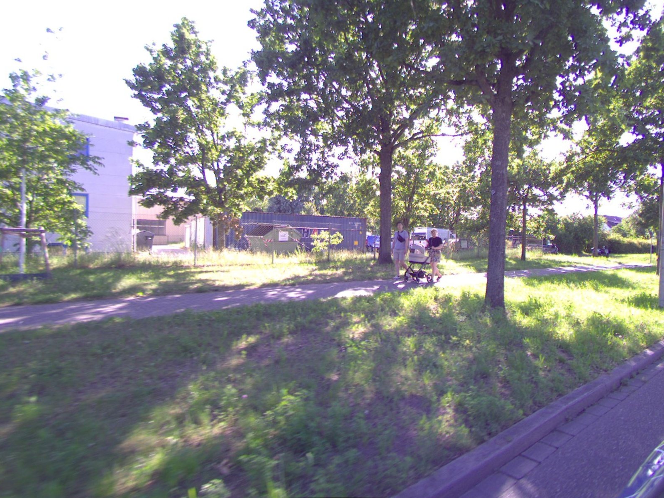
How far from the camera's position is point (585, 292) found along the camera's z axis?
998 centimetres

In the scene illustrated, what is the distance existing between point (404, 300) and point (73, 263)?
1031 cm

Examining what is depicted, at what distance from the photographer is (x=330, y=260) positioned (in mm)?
17959

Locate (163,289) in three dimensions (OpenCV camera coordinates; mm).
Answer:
(-3666, 843, 9036)

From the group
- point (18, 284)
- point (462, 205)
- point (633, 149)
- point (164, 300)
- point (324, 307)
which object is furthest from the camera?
point (462, 205)

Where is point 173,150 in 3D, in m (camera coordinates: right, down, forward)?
(-5.84, -3.49, 15.19)

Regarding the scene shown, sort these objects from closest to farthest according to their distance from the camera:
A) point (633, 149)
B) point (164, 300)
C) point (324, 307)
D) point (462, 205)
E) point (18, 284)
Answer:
point (324, 307), point (164, 300), point (18, 284), point (633, 149), point (462, 205)

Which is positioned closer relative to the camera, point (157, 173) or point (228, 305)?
point (228, 305)

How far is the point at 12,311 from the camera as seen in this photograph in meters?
6.62

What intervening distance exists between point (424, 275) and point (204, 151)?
455 inches

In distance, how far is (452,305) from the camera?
814cm

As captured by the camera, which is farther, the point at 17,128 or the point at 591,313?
the point at 17,128

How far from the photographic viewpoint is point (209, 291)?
9.18 meters

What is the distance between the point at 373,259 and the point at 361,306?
959 cm

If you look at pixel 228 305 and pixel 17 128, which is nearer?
pixel 228 305

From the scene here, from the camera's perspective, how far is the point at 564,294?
9.86m

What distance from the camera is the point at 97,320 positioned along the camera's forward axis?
5.95 m

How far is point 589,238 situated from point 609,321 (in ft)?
183

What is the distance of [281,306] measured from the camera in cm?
707

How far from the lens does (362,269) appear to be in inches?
577

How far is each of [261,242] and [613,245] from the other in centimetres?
5338

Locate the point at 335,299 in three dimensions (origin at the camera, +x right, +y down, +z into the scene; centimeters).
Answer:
(8, 97, 826)

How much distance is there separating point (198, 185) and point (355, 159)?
280 inches
